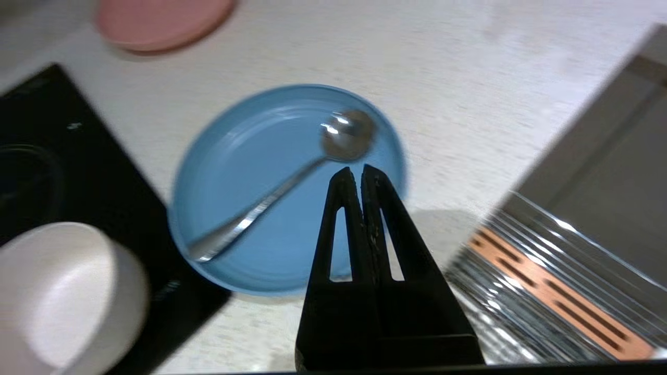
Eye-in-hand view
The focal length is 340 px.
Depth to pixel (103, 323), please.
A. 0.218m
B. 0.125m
A

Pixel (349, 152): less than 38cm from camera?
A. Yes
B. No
A

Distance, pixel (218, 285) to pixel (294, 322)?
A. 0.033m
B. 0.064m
B

